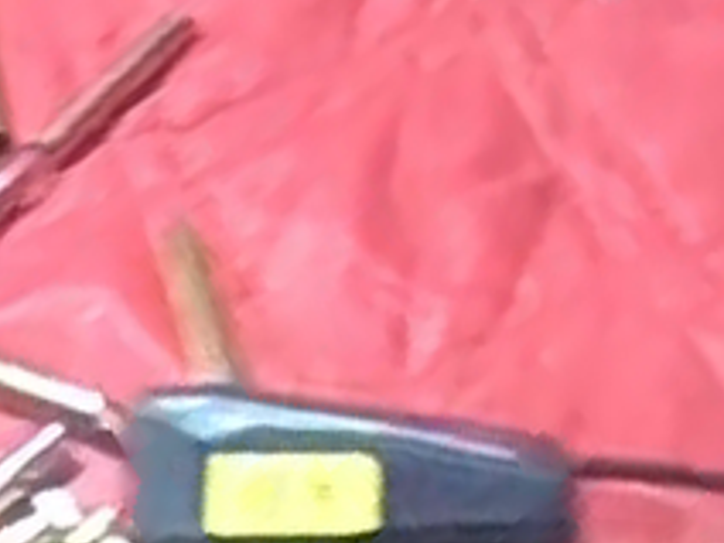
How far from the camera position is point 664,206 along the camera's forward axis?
527 mm

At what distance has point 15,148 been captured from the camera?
54.1 cm

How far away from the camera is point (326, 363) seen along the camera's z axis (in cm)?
49.8

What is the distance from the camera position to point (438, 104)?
1.799 ft

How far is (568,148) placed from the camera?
0.54 meters

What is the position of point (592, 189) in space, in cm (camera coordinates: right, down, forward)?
(6.0, -2.1, 53.1)

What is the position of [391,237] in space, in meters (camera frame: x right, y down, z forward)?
(0.007, -0.009, 0.516)

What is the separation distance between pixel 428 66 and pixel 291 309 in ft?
0.30

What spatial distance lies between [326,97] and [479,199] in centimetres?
5.7

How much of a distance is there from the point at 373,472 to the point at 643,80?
256 millimetres

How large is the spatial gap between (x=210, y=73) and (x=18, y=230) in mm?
70

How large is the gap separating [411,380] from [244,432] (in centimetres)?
17.4

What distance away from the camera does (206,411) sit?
32.8cm

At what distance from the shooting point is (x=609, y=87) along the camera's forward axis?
0.55 meters

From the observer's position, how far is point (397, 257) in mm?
512

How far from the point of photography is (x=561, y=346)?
497 millimetres

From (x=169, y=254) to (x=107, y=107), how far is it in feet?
0.18

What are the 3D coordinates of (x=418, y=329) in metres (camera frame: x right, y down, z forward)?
(0.014, 0.014, 0.501)
